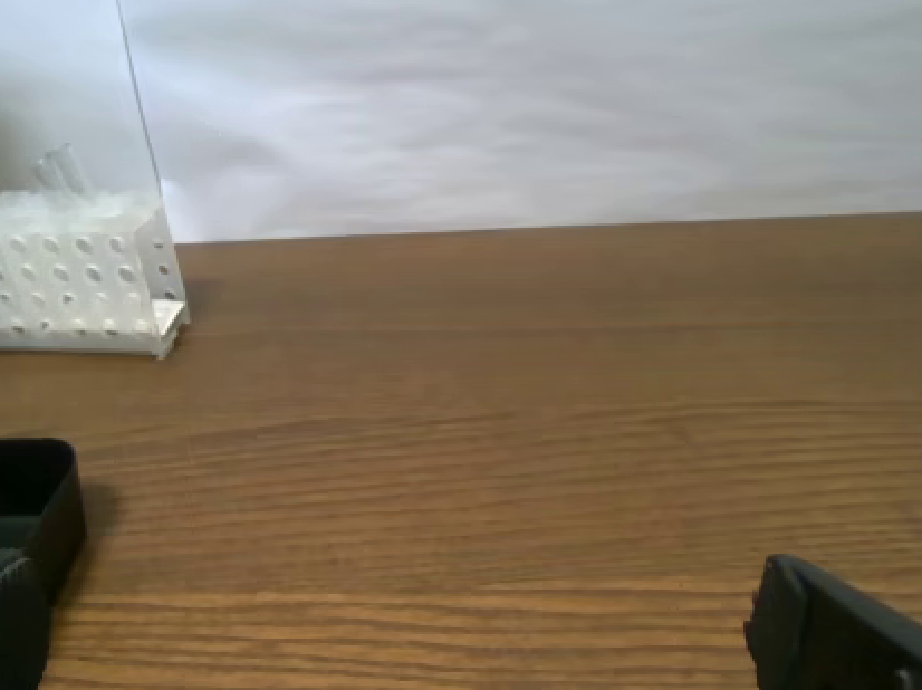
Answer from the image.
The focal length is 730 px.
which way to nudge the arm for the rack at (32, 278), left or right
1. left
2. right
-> 1
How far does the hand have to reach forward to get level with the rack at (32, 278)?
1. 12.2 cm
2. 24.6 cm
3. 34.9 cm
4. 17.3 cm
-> 3
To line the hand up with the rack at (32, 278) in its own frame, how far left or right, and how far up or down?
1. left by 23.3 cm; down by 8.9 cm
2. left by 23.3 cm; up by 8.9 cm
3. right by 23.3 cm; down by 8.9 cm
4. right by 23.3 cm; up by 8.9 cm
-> 1
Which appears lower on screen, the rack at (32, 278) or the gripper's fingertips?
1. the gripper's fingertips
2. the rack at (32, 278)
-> 1
